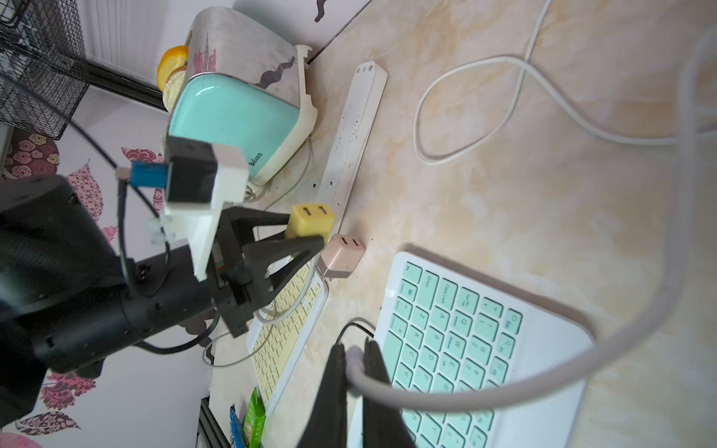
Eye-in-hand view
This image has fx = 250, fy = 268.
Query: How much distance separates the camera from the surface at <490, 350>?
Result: 7.3 in
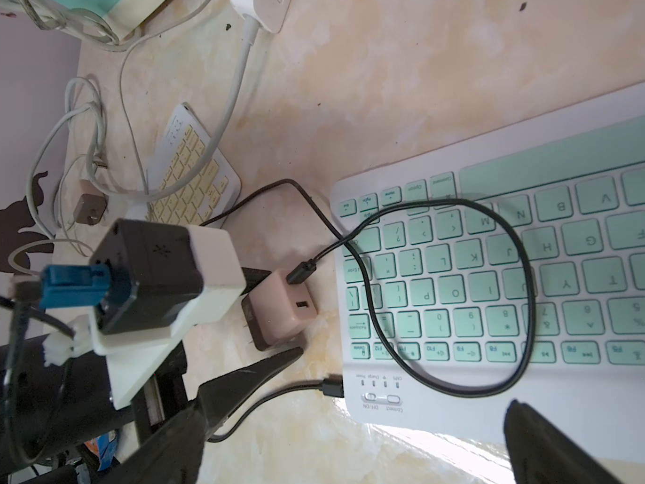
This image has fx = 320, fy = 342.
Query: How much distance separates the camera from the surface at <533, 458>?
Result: 3.1 in
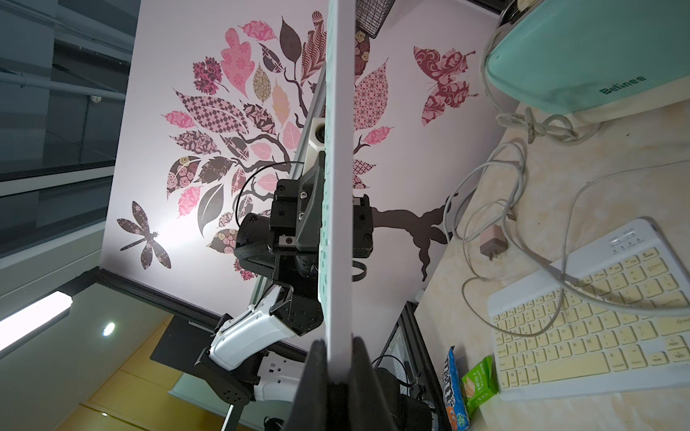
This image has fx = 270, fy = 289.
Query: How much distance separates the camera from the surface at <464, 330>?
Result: 21.1 in
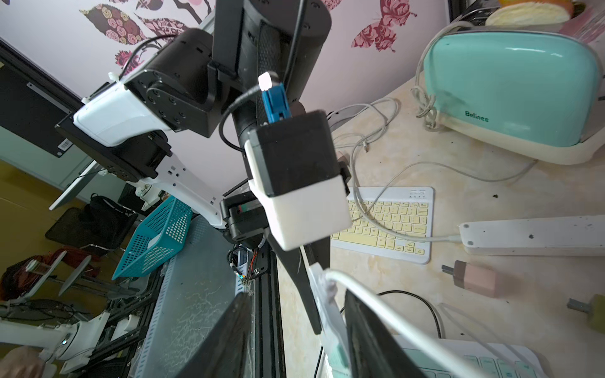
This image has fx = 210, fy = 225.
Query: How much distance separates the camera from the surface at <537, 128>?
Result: 12.8 in
